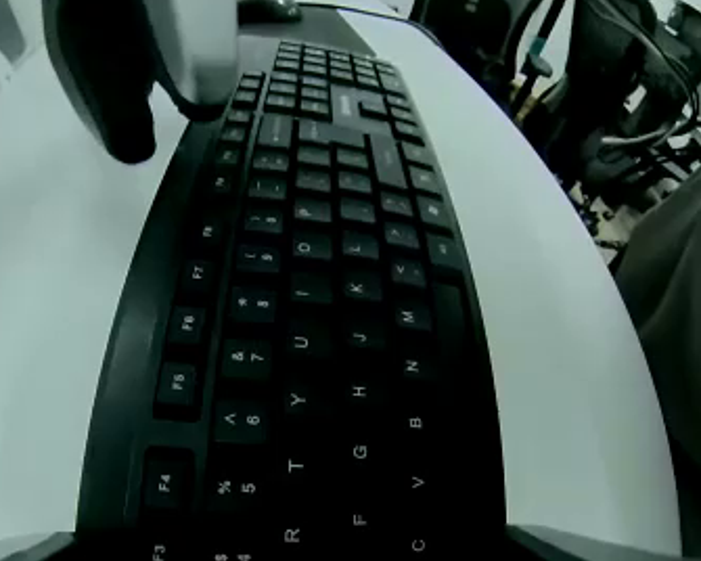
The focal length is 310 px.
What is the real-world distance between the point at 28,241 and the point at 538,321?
28.0 centimetres

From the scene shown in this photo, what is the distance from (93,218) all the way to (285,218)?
0.11m

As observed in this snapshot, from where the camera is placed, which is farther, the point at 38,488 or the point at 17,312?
the point at 17,312

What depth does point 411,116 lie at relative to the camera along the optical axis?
0.652 ft

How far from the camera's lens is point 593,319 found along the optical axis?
0.17 metres

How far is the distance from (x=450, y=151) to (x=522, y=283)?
0.11 m

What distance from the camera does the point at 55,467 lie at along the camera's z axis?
7.3 cm

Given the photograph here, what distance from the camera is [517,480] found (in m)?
0.11

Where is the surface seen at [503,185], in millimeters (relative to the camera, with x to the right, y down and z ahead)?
(106, -70, 222)

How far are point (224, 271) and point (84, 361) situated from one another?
0.232 feet

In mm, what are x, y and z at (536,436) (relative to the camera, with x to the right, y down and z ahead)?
(86, 64, 121)

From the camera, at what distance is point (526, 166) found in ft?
0.82

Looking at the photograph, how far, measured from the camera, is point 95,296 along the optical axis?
4.60 inches

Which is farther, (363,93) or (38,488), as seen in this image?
(363,93)

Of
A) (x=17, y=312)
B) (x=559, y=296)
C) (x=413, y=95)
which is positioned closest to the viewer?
(x=17, y=312)

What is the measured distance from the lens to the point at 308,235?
0.13 m

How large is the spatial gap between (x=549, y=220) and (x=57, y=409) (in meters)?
0.30

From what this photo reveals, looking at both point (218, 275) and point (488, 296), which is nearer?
point (218, 275)

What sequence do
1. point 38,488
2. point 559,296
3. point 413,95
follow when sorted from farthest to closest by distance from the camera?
point 413,95
point 559,296
point 38,488

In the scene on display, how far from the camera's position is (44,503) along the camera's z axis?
0.210 ft

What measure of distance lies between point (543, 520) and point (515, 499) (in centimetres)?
1.8

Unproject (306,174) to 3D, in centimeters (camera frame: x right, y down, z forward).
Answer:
(-1.9, -5.0, 15.0)

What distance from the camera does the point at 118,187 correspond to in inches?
6.17
